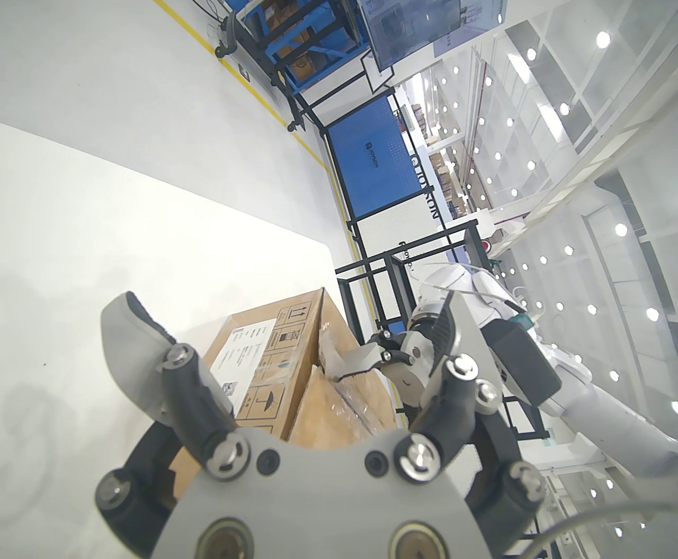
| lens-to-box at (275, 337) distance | 0.9 feet |
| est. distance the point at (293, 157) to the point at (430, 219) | 5.5 feet |
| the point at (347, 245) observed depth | 10.0 feet |
